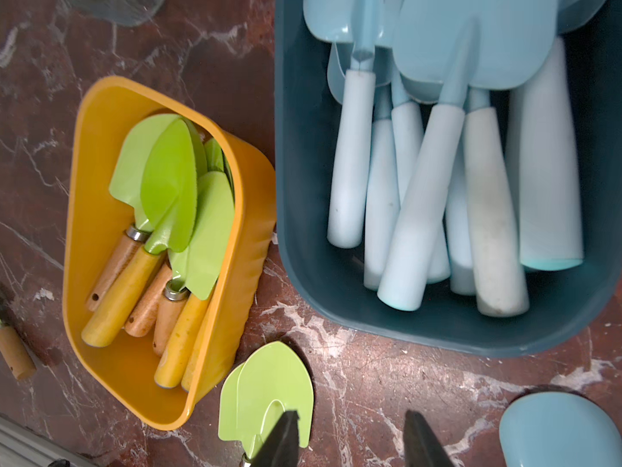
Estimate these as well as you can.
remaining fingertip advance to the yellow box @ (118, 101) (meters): 0.200
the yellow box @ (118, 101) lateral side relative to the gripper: left
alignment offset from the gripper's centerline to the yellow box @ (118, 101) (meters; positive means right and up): -0.192, 0.088
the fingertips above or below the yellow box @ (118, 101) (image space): below
